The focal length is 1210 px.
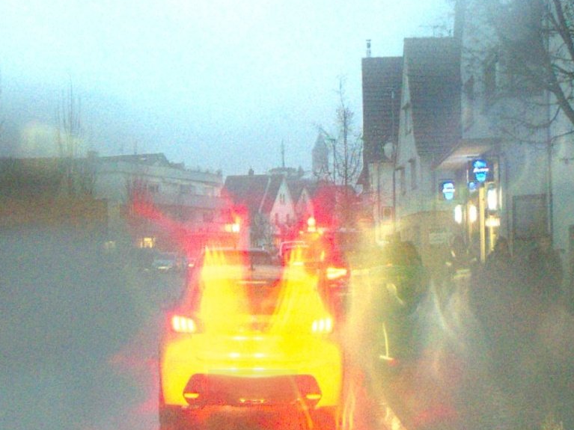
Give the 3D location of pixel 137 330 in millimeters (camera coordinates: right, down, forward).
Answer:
(-1283, 949, 10306)

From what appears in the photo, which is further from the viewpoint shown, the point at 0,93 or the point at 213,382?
the point at 0,93

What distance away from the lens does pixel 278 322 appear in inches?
414

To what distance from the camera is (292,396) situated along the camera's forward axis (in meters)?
10.4

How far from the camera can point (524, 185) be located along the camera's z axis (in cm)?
2798

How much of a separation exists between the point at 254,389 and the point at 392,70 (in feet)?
182

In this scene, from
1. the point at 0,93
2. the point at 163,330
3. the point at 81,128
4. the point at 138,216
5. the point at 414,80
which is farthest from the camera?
the point at 138,216

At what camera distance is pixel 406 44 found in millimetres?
52080

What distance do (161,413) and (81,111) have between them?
34.0 metres

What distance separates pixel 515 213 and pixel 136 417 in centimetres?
1880

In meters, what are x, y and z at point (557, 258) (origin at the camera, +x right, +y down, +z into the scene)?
(4.21, 0.64, 18.87)

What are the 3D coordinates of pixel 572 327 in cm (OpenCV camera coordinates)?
(528, 198, 2237)

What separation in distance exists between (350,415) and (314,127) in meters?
25.6

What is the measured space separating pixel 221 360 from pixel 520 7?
4.07 m

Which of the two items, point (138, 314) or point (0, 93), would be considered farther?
point (0, 93)

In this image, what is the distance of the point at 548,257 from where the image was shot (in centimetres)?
1889

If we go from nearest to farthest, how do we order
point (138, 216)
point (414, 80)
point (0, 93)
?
point (0, 93) → point (414, 80) → point (138, 216)

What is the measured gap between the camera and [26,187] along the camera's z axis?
231 ft

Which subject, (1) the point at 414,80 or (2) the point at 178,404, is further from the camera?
(1) the point at 414,80

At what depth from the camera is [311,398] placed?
1042cm

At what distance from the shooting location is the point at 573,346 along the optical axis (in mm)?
18295

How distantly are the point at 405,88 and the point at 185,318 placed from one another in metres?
43.7

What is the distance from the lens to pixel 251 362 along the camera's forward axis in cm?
1044
